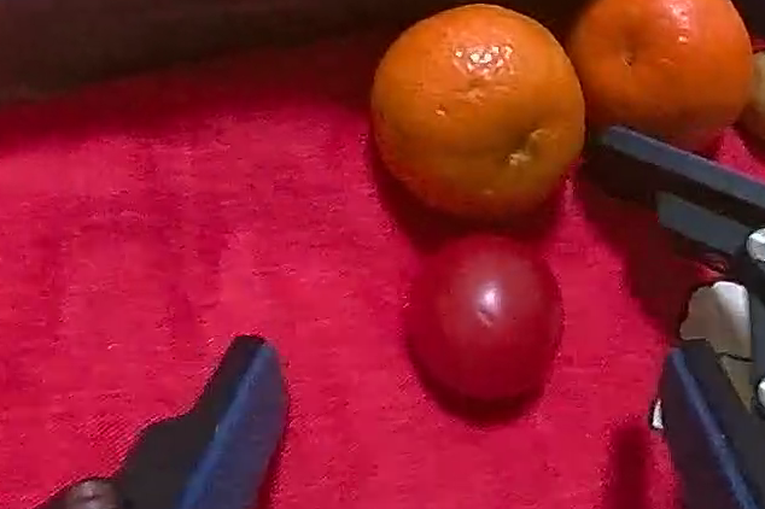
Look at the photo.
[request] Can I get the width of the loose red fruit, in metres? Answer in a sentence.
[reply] Measured across, the loose red fruit comes to 0.029 meters.
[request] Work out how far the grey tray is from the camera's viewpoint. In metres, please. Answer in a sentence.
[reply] Along the camera's viewing axis, the grey tray is 0.135 meters out.
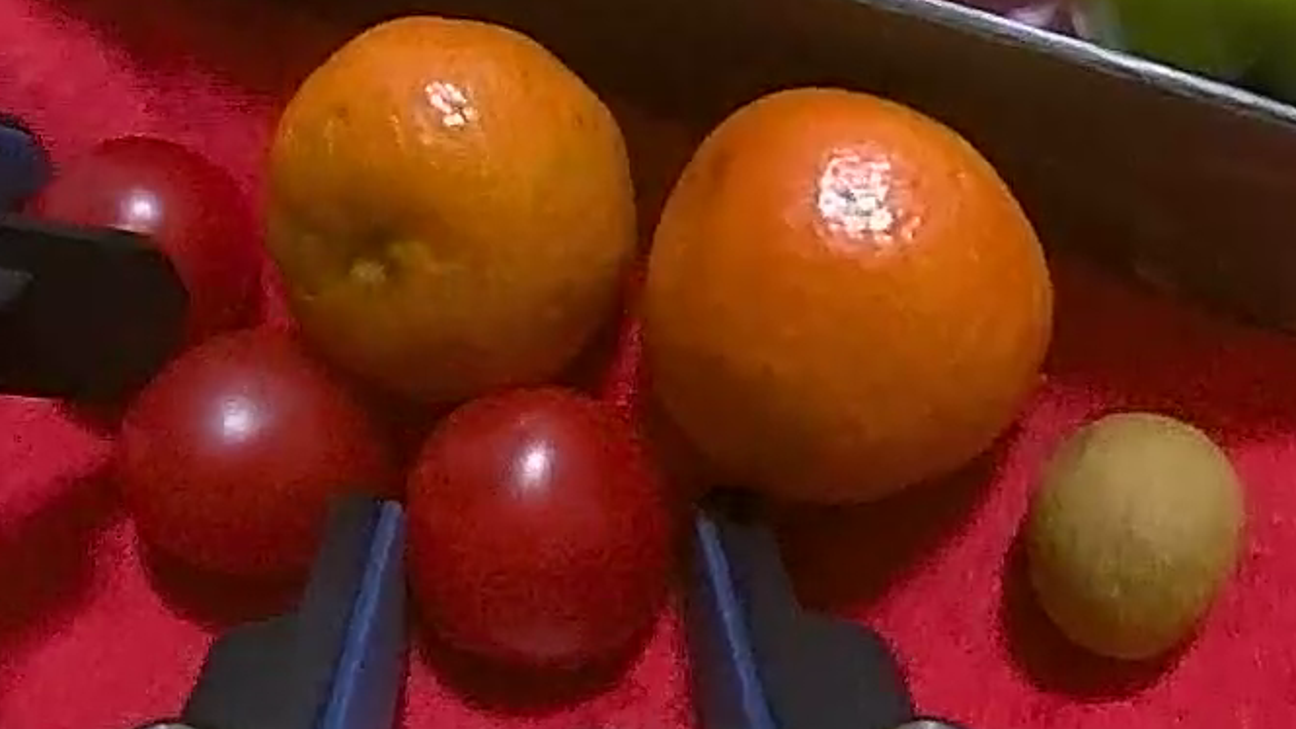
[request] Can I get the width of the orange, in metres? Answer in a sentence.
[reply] Measured across, the orange comes to 0.039 meters.
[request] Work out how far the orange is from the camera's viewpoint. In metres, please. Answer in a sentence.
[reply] Along the camera's viewing axis, the orange is 0.117 meters out.
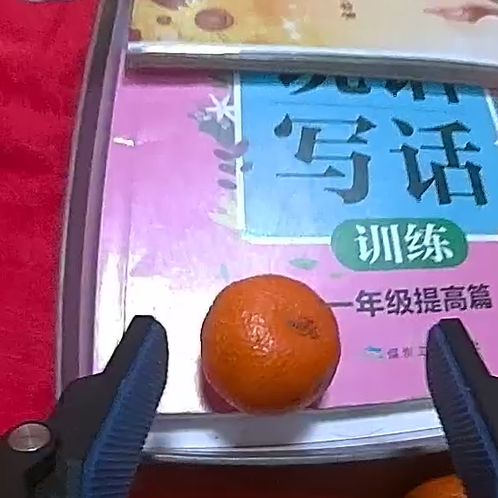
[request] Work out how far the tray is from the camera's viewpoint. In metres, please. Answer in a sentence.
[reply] Along the camera's viewing axis, the tray is 0.156 meters out.
